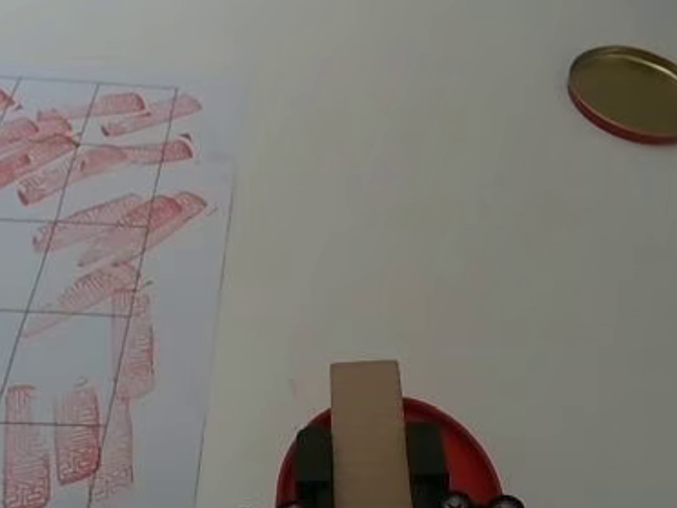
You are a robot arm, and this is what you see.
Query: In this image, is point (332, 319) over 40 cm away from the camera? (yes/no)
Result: No.
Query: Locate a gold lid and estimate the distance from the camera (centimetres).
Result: (641, 93), 33.3 cm
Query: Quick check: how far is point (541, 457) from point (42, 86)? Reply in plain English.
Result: My estimate is 24.2 cm.
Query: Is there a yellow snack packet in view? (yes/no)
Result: No.
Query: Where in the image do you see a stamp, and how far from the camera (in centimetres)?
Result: (370, 463), 15.9 cm
